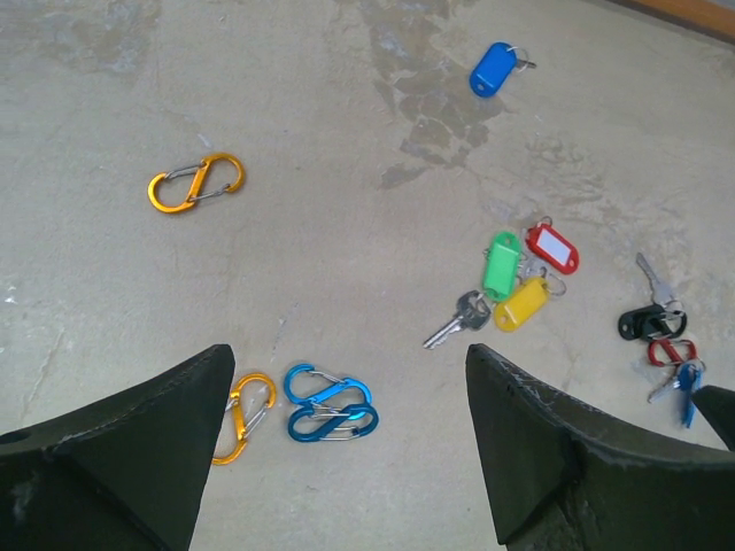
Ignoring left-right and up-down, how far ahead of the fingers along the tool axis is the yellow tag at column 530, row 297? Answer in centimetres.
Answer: around 11.4 centimetres
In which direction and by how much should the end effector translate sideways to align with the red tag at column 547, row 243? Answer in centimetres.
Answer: right 13.2 centimetres
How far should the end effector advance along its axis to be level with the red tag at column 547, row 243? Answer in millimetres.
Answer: around 149 millimetres
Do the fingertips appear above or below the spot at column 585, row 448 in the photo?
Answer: above
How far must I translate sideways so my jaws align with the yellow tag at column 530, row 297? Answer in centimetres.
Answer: right 11.6 centimetres
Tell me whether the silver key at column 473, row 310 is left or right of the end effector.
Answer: right
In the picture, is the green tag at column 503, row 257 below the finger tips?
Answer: no
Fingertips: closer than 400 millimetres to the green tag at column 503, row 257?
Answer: yes
